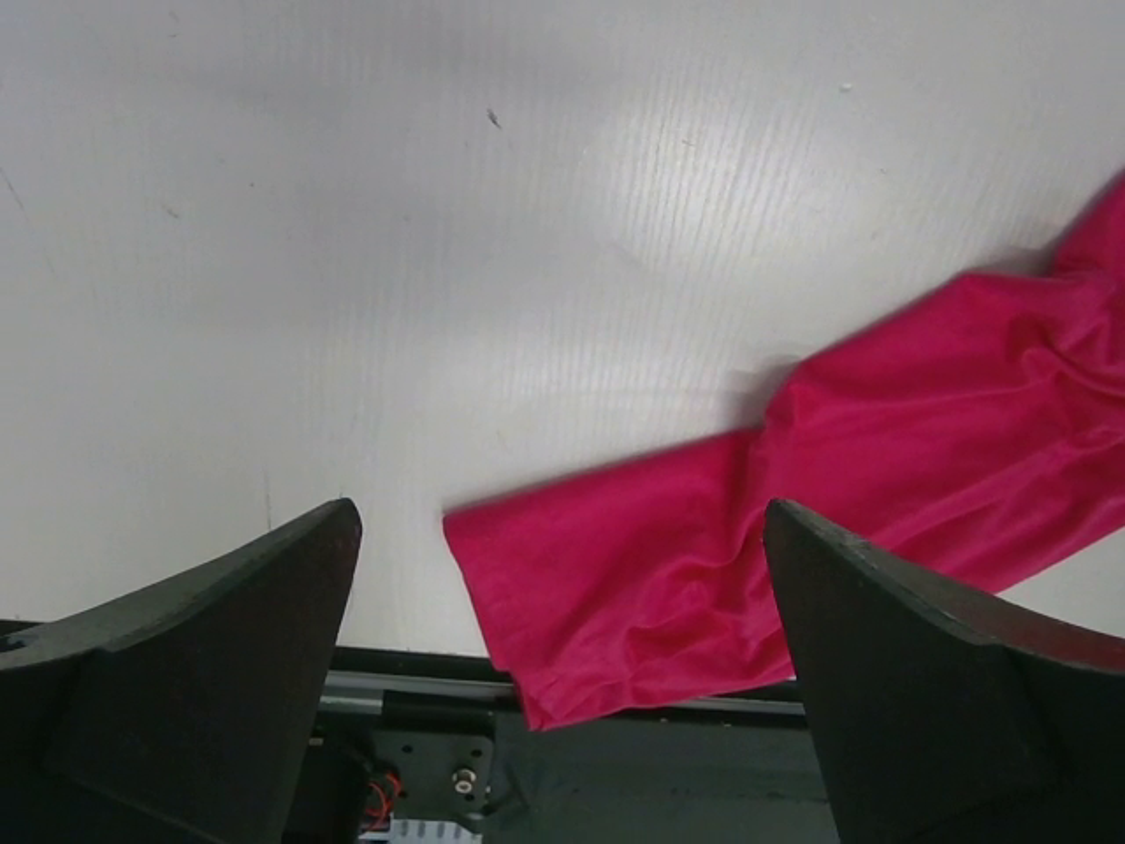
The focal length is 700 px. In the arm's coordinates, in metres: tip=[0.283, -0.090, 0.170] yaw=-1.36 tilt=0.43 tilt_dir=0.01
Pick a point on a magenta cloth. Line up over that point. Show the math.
Magenta cloth: at (955, 431)
Where the gripper would land: (515, 312)
Offset right in the image ≈ 0.202 m
Offset up in the image ≈ -0.058 m
Image right, in the arm's axes = (cos(yaw), sin(yaw)) = (cos(-1.36), sin(-1.36)) = (0.209, -0.978)
Image up, in the arm's axes = (-sin(yaw), cos(yaw)) = (0.978, 0.209)
Move = offset right × image right + offset up × image up = 0.202 × (0.209, -0.978) + (-0.058) × (0.978, 0.209) = (-0.015, -0.210) m
Goal = tip + move = (0.283, -0.090) + (-0.015, -0.210) = (0.268, -0.300) m
Distance to move = √((-0.015)² + (-0.210)²) = 0.211 m
Lined up to begin with (within 0.02 m)? 0.211 ≥ 0.02, so no
